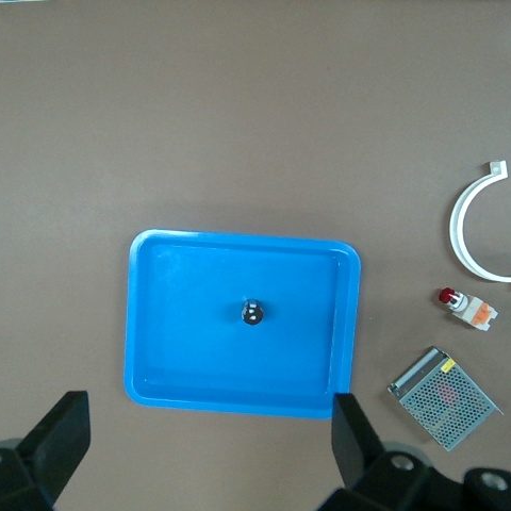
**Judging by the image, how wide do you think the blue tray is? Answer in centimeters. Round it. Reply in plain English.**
From the image, the width of the blue tray is estimated at 33 cm.

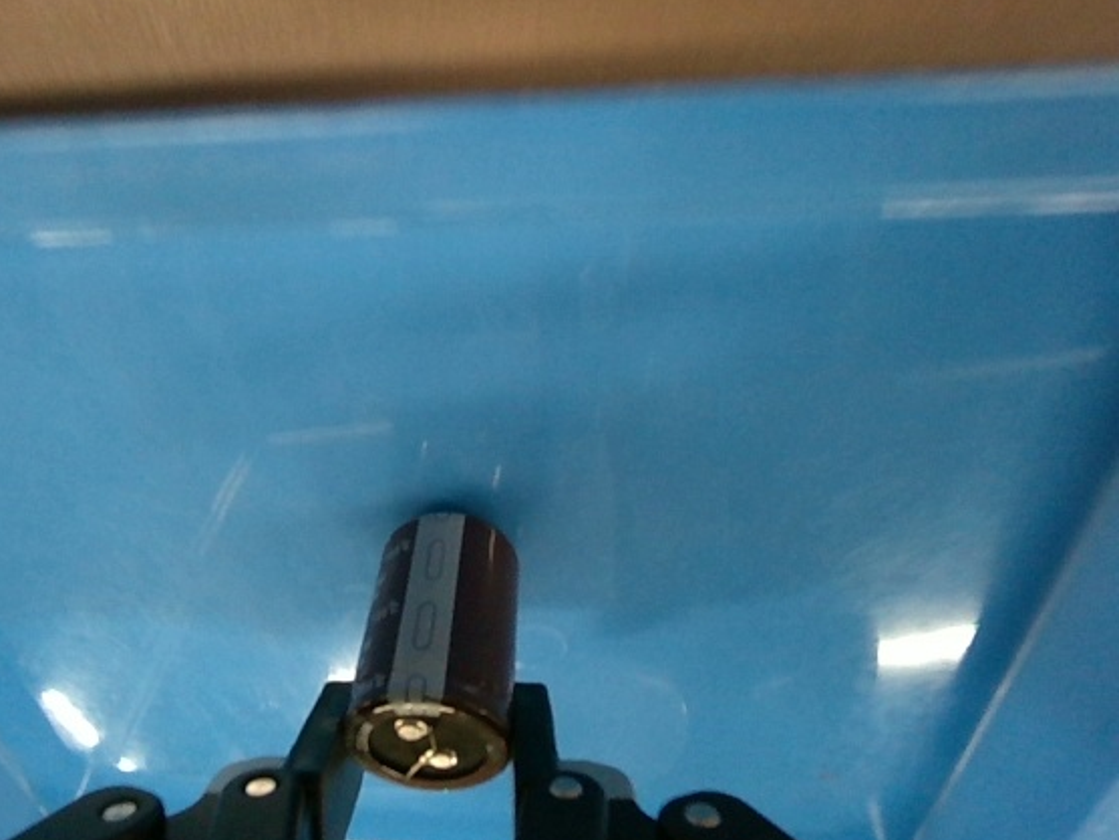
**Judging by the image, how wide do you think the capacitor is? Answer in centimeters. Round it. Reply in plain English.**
From the image, the width of the capacitor is estimated at 3 cm.

